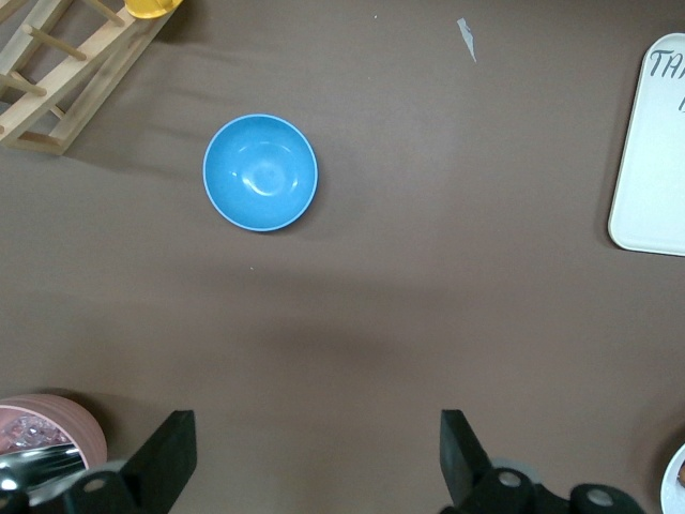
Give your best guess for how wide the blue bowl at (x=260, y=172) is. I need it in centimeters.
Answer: approximately 13.6 cm
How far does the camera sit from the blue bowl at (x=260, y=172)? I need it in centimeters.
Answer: approximately 52.4 cm
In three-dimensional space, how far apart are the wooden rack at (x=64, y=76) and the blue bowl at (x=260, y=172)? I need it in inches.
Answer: approximately 9.1 in
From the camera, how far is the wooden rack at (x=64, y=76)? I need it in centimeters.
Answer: approximately 45.1 cm
